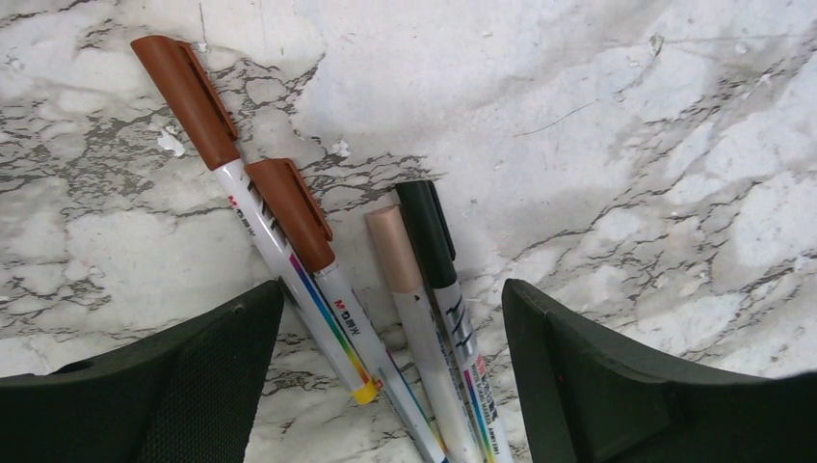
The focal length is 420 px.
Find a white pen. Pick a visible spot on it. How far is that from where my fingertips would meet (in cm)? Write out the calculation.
Where the fingertips would meet: at (391, 288), depth ≈ 14.9 cm
White pen: at (401, 270), depth ≈ 15.3 cm
Ahead = object depth − fingertip depth = 15.3 − 14.9 = 0.4 cm
Right of the fingertips ≈ 0.3 cm
Down from the fingertips ≈ -0.6 cm
Straight-line distance = √(ahead² + right² + down²) = √(0.4² + 0.3² + (-0.6)²) = 0.8 cm
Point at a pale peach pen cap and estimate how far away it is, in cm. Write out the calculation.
Position in the image: (383, 221)
Edges: (380, 208), (408, 293)
Size in the image = √((408 − 380)² + (293 − 208)²) = 89 px
Real size ≈ 3.3 cm
Distance from the camera = focal length × real size ÷ size in the image = 420 × 3.3 ÷ 89 = 15.6 cm
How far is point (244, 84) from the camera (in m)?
0.138
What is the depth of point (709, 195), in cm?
18.4
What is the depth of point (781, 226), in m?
0.195
